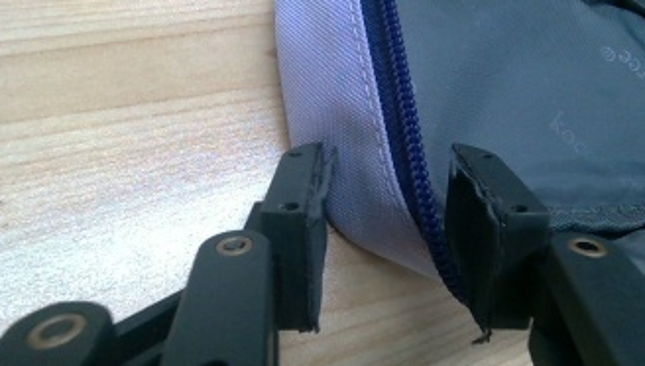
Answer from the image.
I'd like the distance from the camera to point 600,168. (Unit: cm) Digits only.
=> 12.8
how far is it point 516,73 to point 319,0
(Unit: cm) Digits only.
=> 8.0
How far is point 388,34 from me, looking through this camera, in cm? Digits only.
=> 8.2
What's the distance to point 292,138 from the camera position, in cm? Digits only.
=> 11.4
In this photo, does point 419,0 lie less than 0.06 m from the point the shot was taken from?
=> No
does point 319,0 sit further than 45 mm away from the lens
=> Yes
